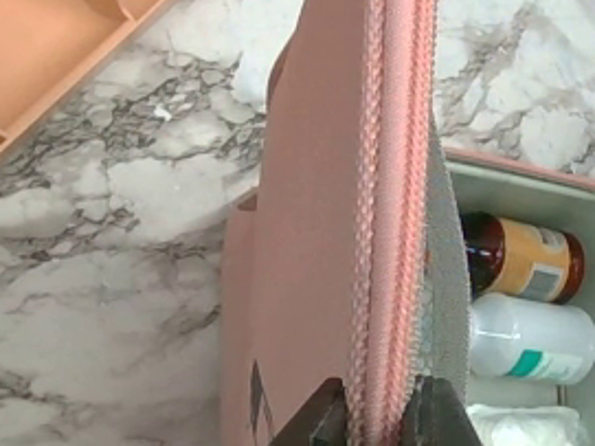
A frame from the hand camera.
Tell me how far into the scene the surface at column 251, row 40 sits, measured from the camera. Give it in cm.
Approx. 47.3 cm.
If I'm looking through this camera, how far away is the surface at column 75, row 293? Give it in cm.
Approx. 39.9 cm.
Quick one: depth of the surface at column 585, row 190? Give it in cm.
Approx. 44.5 cm.
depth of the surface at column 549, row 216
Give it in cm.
Approx. 46.8 cm.
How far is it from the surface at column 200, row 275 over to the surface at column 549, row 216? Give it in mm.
Approx. 193 mm.
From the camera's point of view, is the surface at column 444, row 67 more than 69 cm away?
No.
